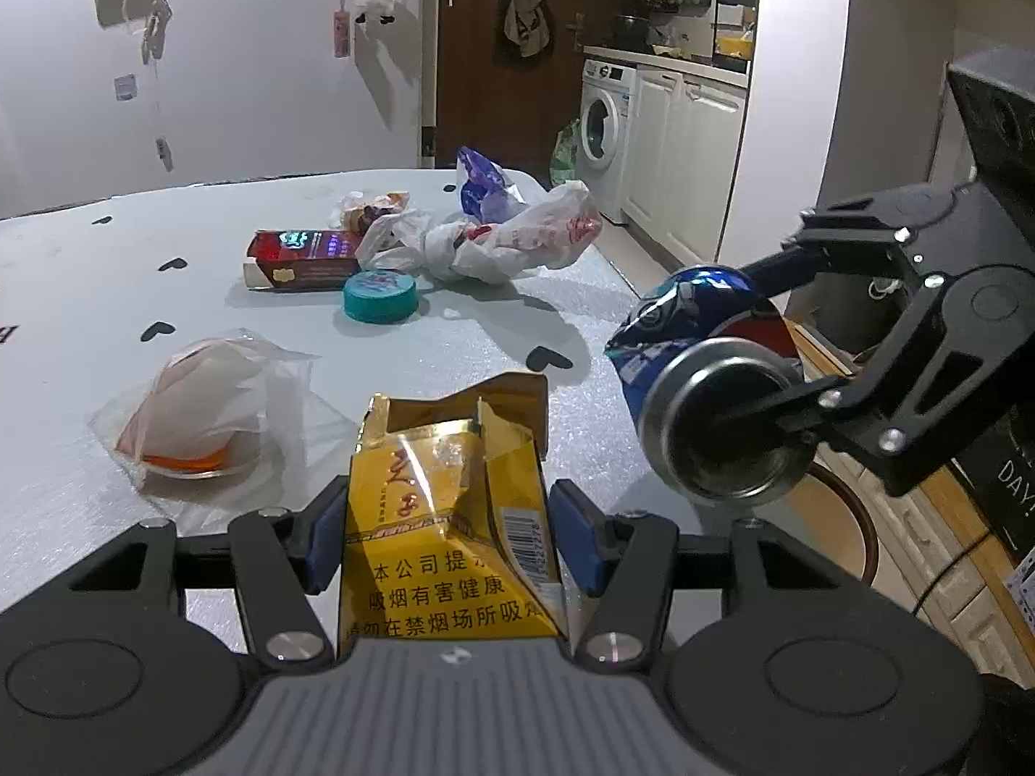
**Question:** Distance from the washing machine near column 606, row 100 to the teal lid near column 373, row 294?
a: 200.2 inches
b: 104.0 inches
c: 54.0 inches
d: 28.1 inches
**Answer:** b: 104.0 inches

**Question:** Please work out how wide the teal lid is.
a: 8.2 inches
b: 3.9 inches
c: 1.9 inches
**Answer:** c: 1.9 inches

